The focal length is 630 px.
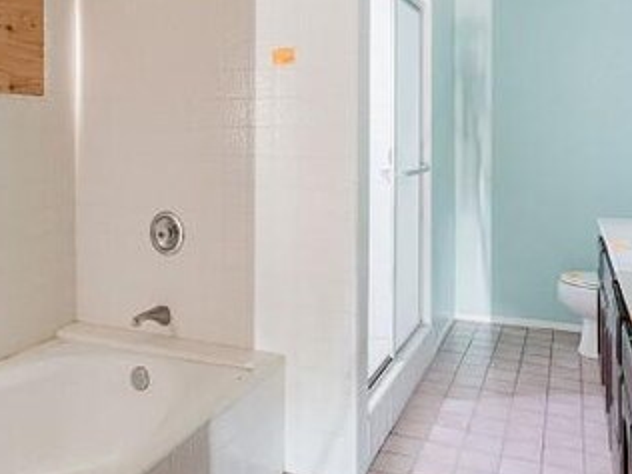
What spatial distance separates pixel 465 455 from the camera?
8.51 ft

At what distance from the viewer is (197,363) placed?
236 cm

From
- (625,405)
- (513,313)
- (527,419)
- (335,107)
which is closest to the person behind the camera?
(625,405)

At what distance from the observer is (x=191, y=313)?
2.56 meters

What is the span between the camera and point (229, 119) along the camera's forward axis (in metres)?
2.38

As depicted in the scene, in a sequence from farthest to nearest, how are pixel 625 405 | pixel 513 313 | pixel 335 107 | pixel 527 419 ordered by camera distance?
pixel 513 313
pixel 527 419
pixel 335 107
pixel 625 405

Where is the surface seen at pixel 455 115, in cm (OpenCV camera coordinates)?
(91, -81, 412)

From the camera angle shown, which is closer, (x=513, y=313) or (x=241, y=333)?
(x=241, y=333)

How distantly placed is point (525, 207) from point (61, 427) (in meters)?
2.97

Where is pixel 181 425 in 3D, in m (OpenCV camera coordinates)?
(-0.39, 0.53, 1.90)

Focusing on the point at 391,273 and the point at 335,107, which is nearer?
the point at 335,107

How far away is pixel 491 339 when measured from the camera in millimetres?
3990

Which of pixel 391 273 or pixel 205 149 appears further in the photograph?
pixel 391 273

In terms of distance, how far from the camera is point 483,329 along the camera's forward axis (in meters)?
4.18

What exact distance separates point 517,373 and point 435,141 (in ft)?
4.31

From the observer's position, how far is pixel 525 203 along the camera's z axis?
408cm

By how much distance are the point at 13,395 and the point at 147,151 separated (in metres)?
1.00

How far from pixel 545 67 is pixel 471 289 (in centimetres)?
152

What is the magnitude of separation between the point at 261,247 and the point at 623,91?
8.50 feet

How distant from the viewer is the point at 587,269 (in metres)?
4.03

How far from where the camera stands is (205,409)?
6.58ft

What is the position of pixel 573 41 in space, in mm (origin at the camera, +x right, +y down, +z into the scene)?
(1572, -1209, 3790)

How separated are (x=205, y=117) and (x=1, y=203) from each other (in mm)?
828
